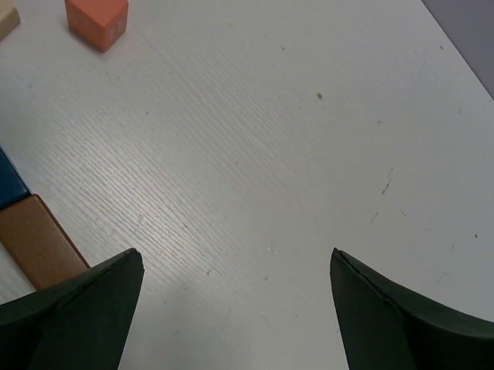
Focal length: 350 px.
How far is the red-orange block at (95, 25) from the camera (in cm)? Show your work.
True size ≈ 3.9 cm
Edges: (69, 25), (126, 25)
Size in pixels = 126 − 69 = 57 px
Depth = focal length × true size ÷ size in pixels = 350 × 3.9 ÷ 57 = 23.9 cm
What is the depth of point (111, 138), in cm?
25.2
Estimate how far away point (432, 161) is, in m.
0.381
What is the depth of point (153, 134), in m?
0.264
